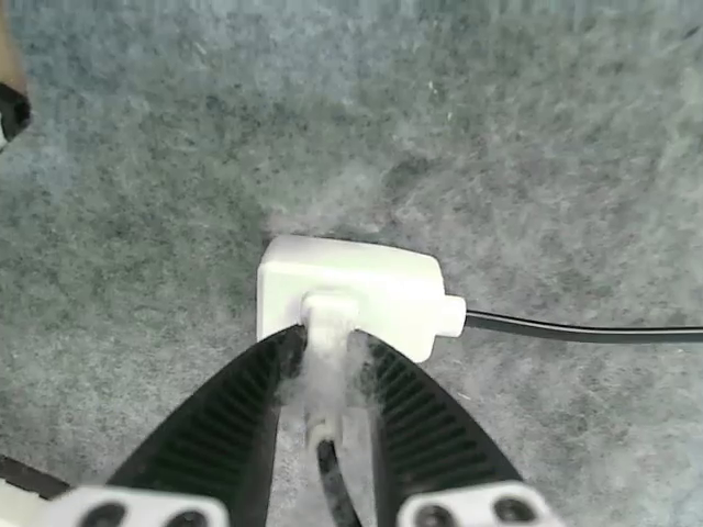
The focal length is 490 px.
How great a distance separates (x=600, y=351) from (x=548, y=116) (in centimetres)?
7.6

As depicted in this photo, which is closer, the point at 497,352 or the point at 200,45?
the point at 200,45

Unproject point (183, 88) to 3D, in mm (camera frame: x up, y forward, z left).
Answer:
(44, 123, 44)

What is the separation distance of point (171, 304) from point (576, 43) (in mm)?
132

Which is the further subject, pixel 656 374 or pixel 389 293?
pixel 656 374

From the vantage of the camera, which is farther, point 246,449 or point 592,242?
point 592,242

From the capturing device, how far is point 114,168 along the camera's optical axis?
0.134 m

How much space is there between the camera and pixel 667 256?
13.8cm

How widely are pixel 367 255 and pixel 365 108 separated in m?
0.038

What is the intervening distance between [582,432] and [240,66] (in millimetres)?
156

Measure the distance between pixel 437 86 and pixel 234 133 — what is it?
53 mm

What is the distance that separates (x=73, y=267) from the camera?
15.0 centimetres

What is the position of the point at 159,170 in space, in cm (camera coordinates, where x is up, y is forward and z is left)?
(2.5, 13.4, 5.4)

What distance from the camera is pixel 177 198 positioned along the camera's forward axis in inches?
5.41

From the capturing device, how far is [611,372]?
0.515ft

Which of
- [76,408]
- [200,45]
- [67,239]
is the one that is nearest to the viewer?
[200,45]

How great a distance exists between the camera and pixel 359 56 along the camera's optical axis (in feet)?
0.387

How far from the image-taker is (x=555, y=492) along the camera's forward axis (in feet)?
0.601

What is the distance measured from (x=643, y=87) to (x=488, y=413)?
107mm

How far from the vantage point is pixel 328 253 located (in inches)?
5.20

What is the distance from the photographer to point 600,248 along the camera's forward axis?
13.8cm

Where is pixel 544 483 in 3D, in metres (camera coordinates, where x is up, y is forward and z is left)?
(-0.080, 0.181, -0.066)

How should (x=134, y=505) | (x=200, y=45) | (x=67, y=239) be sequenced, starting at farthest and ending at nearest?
1. (x=67, y=239)
2. (x=200, y=45)
3. (x=134, y=505)
